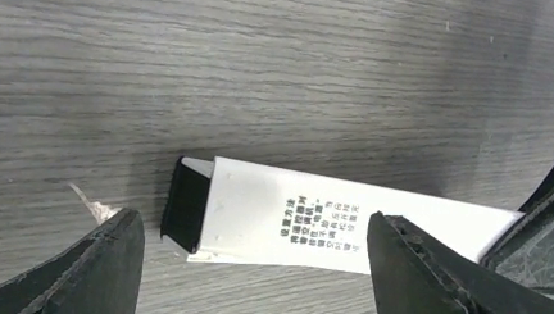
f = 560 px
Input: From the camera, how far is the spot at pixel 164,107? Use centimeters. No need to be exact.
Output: 18
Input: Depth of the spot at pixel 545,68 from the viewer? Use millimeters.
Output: 300
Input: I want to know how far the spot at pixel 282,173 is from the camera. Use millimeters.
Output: 169
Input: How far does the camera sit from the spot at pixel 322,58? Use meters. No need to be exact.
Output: 0.21
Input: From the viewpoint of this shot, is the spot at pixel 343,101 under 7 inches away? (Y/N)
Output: N
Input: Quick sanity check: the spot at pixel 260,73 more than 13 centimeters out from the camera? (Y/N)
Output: Y
